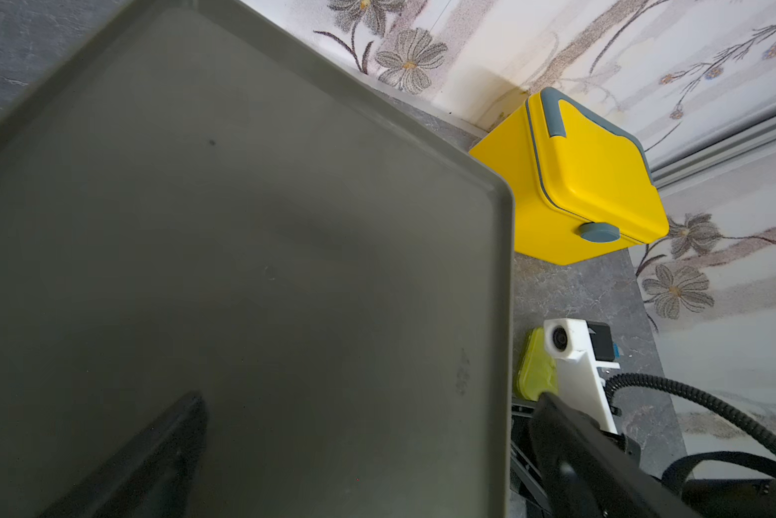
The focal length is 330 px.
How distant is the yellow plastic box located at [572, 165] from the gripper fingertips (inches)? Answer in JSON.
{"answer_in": 15.0}
